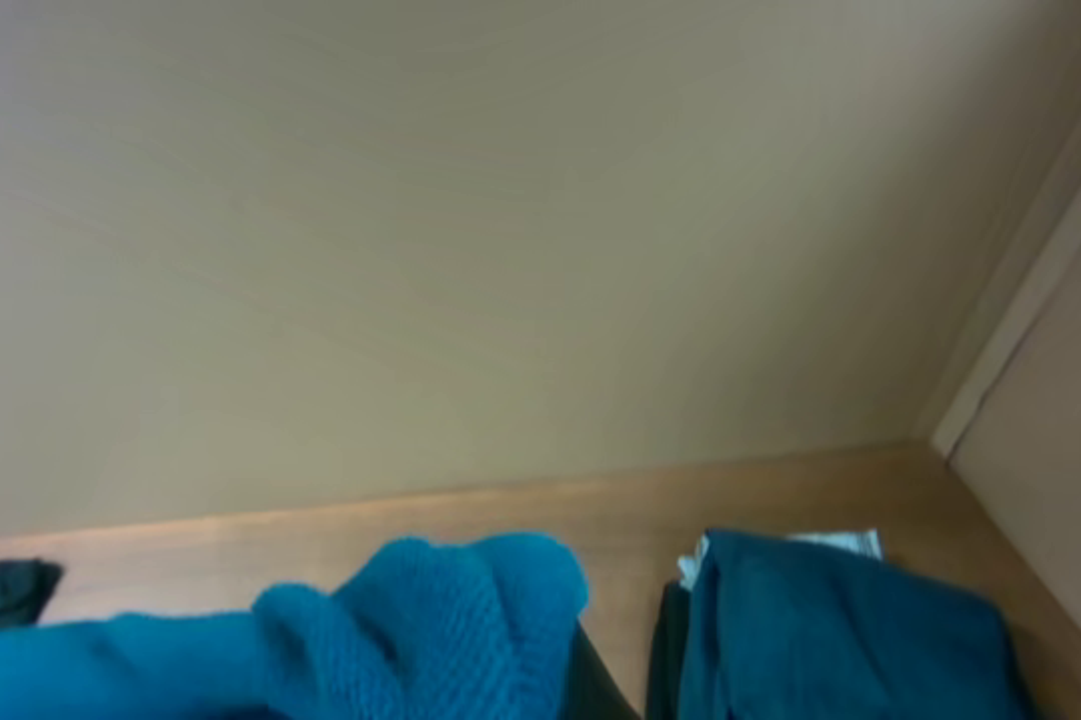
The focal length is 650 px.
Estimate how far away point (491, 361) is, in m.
0.709
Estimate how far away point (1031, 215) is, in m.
0.611
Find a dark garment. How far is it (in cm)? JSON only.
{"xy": [837, 639], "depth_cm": 55.3}
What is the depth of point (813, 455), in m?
0.838
